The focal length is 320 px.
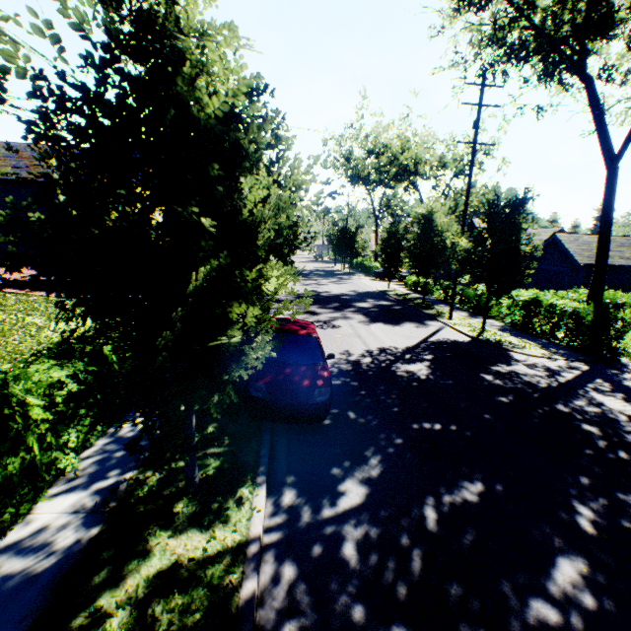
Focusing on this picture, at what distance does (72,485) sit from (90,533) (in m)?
1.13

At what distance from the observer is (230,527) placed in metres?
4.21

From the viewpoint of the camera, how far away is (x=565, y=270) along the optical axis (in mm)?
25219

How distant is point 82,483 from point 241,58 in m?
6.08

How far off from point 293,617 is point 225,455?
9.05 feet

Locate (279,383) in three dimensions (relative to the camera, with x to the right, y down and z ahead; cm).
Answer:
(-75, 142, 662)

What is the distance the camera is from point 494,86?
1509 cm

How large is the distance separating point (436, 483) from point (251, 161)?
5755mm

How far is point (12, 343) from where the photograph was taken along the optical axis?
9.32 m

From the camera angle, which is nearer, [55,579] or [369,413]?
[55,579]

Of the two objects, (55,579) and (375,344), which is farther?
(375,344)

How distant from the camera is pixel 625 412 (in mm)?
8070

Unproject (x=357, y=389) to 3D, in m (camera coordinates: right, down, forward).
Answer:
(1.16, 2.06, 8.72)

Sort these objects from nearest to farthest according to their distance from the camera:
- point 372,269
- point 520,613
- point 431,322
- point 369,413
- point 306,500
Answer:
point 520,613 → point 306,500 → point 369,413 → point 431,322 → point 372,269

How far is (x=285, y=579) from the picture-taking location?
371 centimetres

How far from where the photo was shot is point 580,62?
49.1 feet

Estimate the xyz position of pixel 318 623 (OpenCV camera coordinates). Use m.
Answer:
(0.04, 3.21, 3.29)

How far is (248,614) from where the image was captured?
324 centimetres

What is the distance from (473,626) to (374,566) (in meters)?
1.12

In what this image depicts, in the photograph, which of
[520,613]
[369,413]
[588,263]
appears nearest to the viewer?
[520,613]

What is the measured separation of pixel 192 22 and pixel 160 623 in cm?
595

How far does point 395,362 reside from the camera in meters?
11.0

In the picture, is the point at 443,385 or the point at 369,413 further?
the point at 443,385
